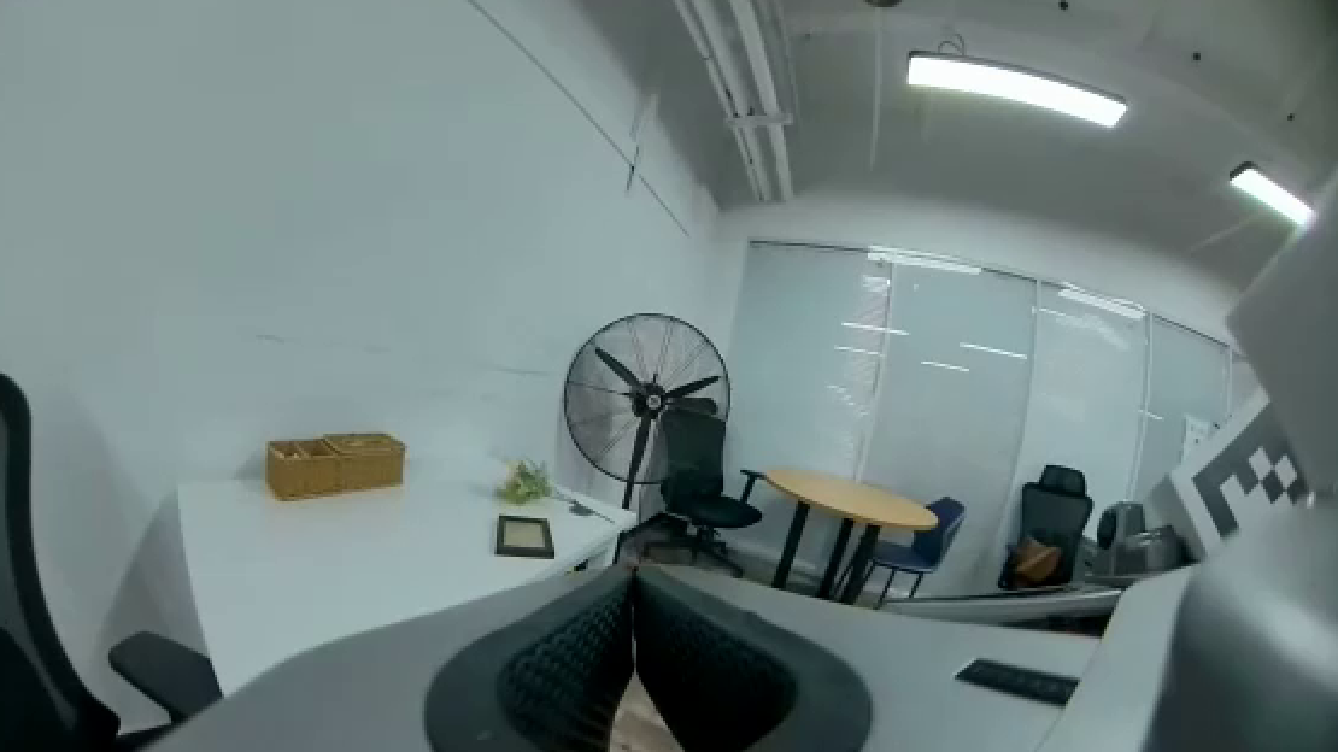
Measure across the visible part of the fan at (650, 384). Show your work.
Real span ≈ 74.8 cm
Edges: (581, 452), (702, 335)
Apparent span = √((702 - 581)² + (452 - 335)²) = 168 px
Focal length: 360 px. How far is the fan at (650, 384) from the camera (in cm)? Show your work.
Distance = focal length × real span / apparent span = 360 × 74.8 / 168 = 160.3 cm
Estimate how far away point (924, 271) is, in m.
2.001
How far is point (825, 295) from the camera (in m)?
2.330
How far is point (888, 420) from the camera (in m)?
2.090
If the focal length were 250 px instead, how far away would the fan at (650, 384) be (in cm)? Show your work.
Distance = focal length × real span / apparent span = 250 × 74.8 / 168 = 111.3 cm
